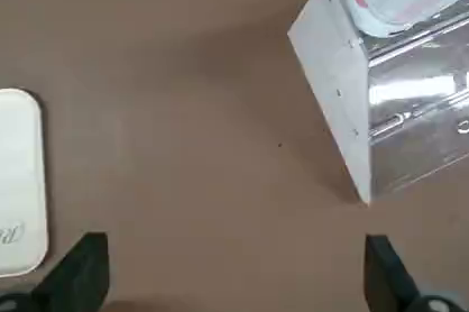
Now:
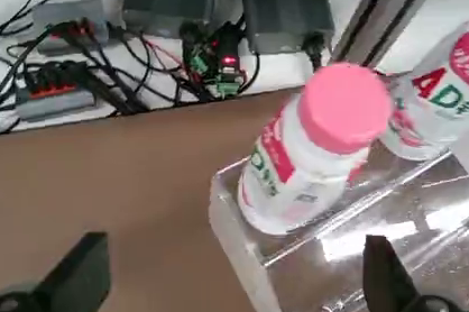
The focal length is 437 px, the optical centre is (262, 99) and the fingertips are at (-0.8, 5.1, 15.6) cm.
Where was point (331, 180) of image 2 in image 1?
out of view
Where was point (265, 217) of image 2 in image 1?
[378, 14]
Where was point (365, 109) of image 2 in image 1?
out of view
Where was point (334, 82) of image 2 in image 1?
out of view
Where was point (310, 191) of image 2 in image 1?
out of view
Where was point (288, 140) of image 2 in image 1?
out of view
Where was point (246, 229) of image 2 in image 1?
[353, 27]
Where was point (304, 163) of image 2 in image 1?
out of view
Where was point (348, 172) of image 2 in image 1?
out of view
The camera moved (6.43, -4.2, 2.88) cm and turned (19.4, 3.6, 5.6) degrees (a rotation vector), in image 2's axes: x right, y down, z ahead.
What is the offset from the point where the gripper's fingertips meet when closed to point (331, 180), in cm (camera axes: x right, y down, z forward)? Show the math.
In image 1: out of view, so can't triangulate
Depth ≈ 22.3 cm
Right of the camera = (x − centre x) × depth / focal length = (331 − 262) × 22.3 / 437 = 3.5 cm
Down from the camera = (y − centre y) × depth / focal length = (180 − 99) × 22.3 / 437 = 4.1 cm
Offset = (right, down, depth) − fingertips = (3.5, 4.1, 22.3) − (-0.8, 5.1, 15.6) = (4.3, -1.0, 6.7) cm
Between the fingers? no
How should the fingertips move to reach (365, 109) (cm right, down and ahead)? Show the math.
In image 1: out of view, so can't triangulate
Depth ≈ 19.1 cm
Right of the camera = (x − centre x) × depth / focal length = (365 − 262) × 19.1 / 437 = 4.5 cm
Down from the camera = (y − centre y) × depth / focal length = (109 − 99) × 19.1 / 437 = 0.4 cm
Offset = (right, down, depth) − fingertips = (4.5, 0.4, 19.1) − (-0.8, 5.1, 15.6) = (5.3, -4.7, 3.5) cm
Between the fingers? no
